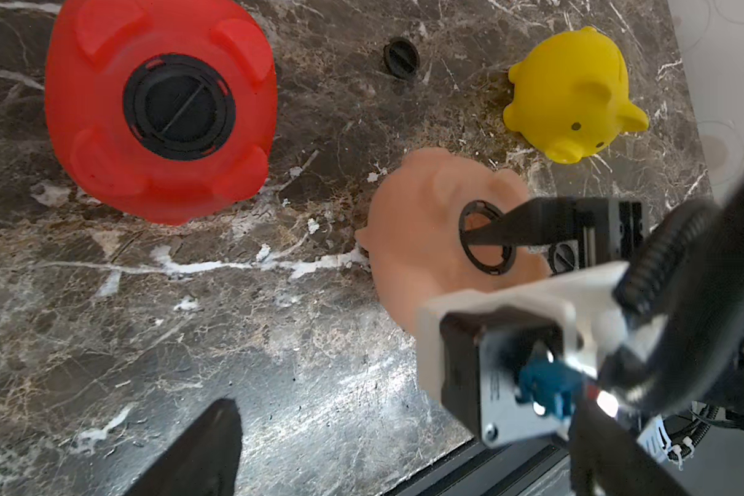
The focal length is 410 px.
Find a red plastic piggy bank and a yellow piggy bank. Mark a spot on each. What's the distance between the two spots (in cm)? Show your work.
Red plastic piggy bank: pixel (161, 90), depth ≈ 18.0 cm
Yellow piggy bank: pixel (571, 107), depth ≈ 36.1 cm
Offset across the image ≈ 25.3 cm
Depth offset = 36.1 − 18.0 = 18.1 cm
Distance = √(offset across the image² + depth offset²) = √(25.3² + 18.1²) = 31.1 cm
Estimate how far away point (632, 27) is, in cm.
60.4
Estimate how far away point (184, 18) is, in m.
0.182
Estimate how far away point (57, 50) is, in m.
0.168
